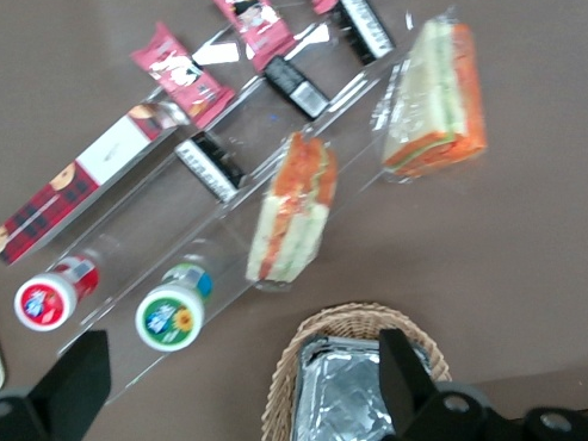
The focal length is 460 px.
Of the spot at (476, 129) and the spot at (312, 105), the spot at (312, 105) is lower.
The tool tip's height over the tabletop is 45.2 centimeters.
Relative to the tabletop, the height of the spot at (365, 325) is 4.5 centimeters.
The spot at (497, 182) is 0.0 centimeters above the tabletop.
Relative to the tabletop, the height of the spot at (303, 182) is 22.8 centimeters.
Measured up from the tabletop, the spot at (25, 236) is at 11.3 centimeters.
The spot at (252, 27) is 6.6 centimeters above the tabletop.
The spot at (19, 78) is 0.0 centimeters above the tabletop.
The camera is 60.0 centimeters above the tabletop.
